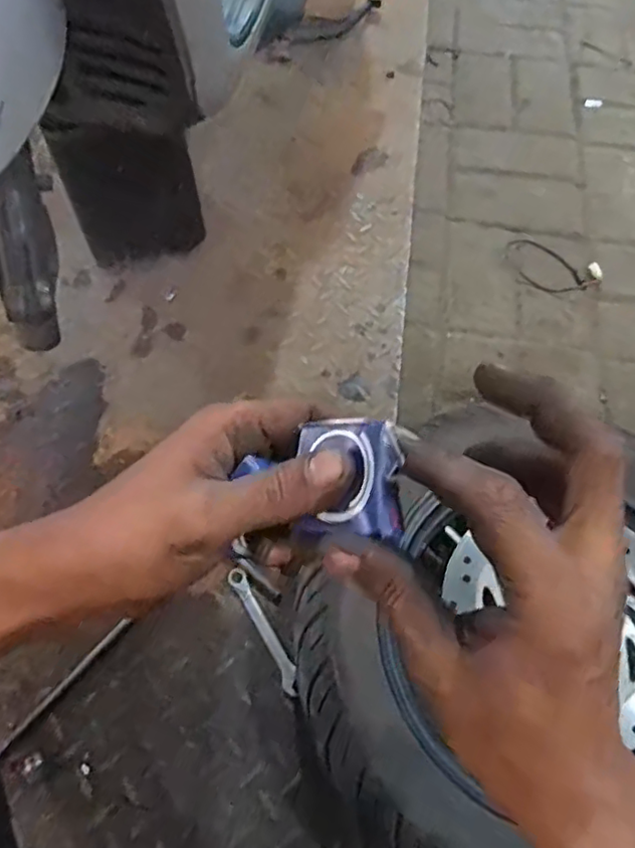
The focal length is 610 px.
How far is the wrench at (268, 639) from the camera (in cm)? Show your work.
Edge pixels: (231, 569), (296, 696)
Actual size parallel to the image plane: about 14.4 cm
Apparent size = sqrt((296 - 231)^2 + (696 - 569)^2) = 143 px
Depth = focal length * actual size / apparent size = 610 * 14.4 / 143 = 61.4 cm
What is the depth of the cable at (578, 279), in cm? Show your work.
Edge pixels: (506, 248), (601, 283)
Actual size parallel to the image plane: about 14.9 cm
Apparent size = sqrt((601 - 506)^2 + (283 - 248)^2) = 101 px
Depth = focal length * actual size / apparent size = 610 * 14.9 / 101 = 90.0 cm
